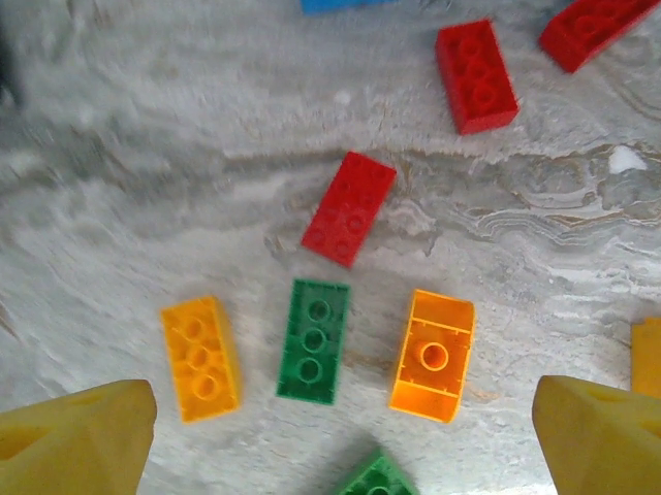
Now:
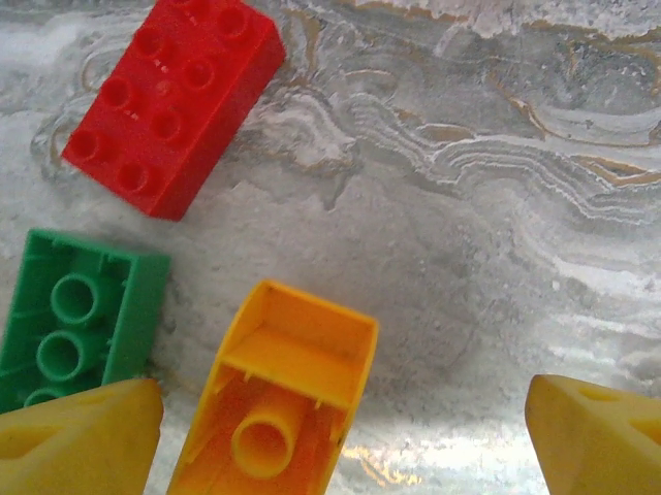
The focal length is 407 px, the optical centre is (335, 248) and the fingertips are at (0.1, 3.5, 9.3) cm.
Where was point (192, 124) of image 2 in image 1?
[365, 221]
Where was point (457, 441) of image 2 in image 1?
[515, 371]
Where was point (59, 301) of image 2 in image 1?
[309, 313]
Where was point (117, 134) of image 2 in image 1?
[329, 229]
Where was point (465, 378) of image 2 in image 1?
[513, 335]
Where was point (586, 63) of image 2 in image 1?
[543, 170]
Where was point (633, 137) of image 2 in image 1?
[574, 203]
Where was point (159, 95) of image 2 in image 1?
[349, 209]
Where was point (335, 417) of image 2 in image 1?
[465, 337]
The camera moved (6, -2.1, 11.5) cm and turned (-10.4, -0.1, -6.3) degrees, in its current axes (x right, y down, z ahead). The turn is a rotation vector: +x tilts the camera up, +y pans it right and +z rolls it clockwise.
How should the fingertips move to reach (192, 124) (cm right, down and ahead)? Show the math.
Same point in image 1: (365, 221)
Lens distortion: small
Without the rotation = (365, 221) rotated by (10.4, 0.1, 6.3) degrees = (374, 149)
Disparity in x = 374 − 192 = 182 px
Pixels from centre = 374 − 335 = 39 px
Depth = (focal length × move right − pixels from centre × move ahead) / disparity = (407 × 6 − 39 × 11.5) / 182 = (2442 − 448.5) / 182 = 1993.5 / 182 = 11.0 cm
Right of the camera = (x − centre x) × depth / focal length = (192 − 335) × 11.0 / 407 = -3.9 cm
Down from the camera = (y − centre y) × depth / focal length = (124 − 248) × 11.0 / 407 = -3.4 cm
From the fingertips = (right, down, depth) − fingertips = (-3.9, -3.4, 11.0) − (0.1, 3.5, 9.3) = (-4.0, -6.9, 1.7) cm
Is that point where the fingertips would close? no
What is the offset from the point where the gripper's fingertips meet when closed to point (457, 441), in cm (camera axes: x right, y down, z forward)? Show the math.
Same point in image 1: (515, 371)
Lens distortion: small
Without the rotation = (515, 371) rotated by (10.4, 0.1, 6.3) degrees = (498, 312)
Disparity in y = 312 − 441 = -129 px
Pixels from centre = 312 − 248 = 64 px
Depth = (focal length × move down − pixels from centre × move ahead) / disparity = (407 × (-2.1) − 64 × 11.5) / (-129) = (-854.7 − 736) / (-129) = -1590.7 / (-129) = 12.3 cm
Right of the camera = (x − centre x) × depth / focal length = (457 − 335) × 12.3 / 407 = 3.7 cm
Down from the camera = (y − centre y) × depth / focal length = (441 − 248) × 12.3 / 407 = 5.8 cm
From the fingertips = (right, down, depth) − fingertips = (3.7, 5.8, 12.3) − (0.1, 3.5, 9.3) = (3.6, 2.3, 3.0) cm
Is that point where the fingertips would close? no
